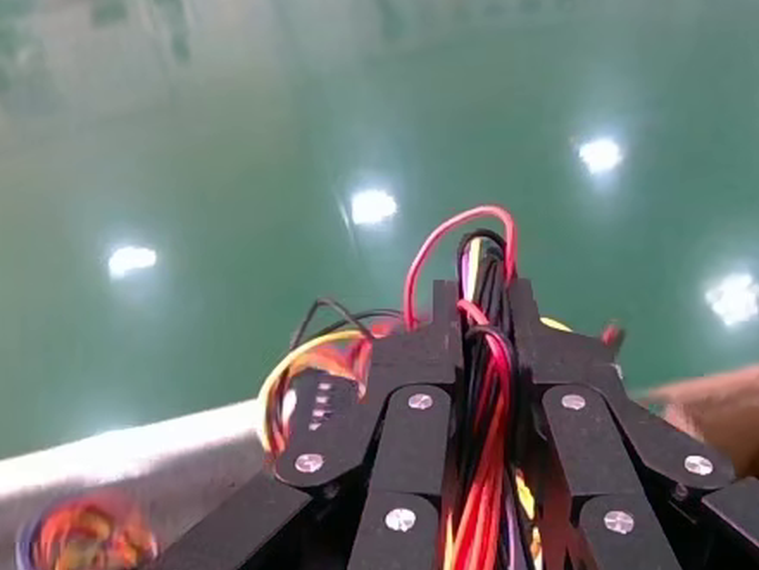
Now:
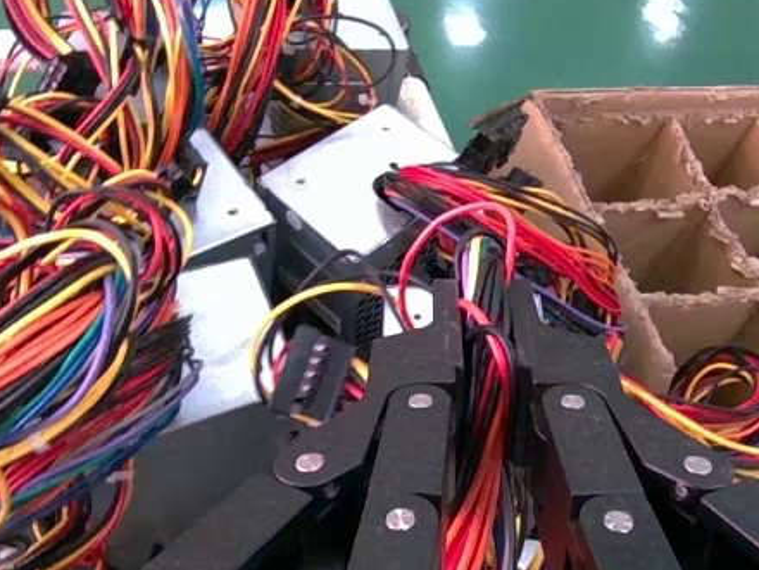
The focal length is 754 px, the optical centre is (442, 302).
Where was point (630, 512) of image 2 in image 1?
on the gripper
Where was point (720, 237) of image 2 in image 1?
out of view
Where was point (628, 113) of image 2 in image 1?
out of view
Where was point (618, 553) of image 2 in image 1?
on the gripper
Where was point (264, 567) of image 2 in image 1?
on the gripper
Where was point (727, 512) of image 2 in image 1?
on the gripper
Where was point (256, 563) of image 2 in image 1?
on the gripper
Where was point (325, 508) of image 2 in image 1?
on the gripper
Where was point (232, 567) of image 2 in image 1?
on the gripper
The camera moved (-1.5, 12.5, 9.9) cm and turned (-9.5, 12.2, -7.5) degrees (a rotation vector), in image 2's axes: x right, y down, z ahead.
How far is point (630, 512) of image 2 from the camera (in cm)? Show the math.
Match in image 1: it moves with the camera, so can't triangulate
Estimated depth ~ 9.5 cm
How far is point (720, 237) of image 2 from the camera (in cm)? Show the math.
Match in image 1: out of view, so can't triangulate
Estimated depth ~ 47.0 cm
